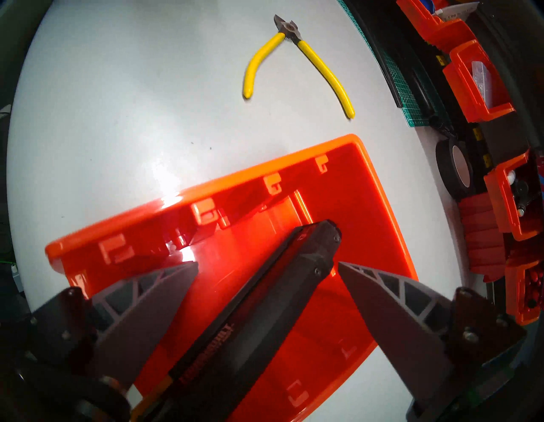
closest to cam between point (437,57) and point (210,400)?
point (210,400)
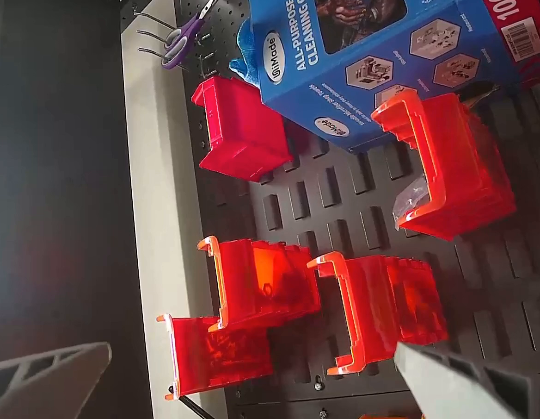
closest to cam between point (328,322) and point (166,28)?
point (328,322)
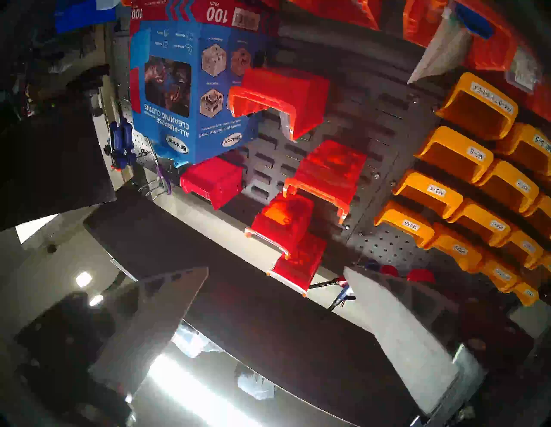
closest to cam between point (210,369) and point (343,251)?
point (343,251)
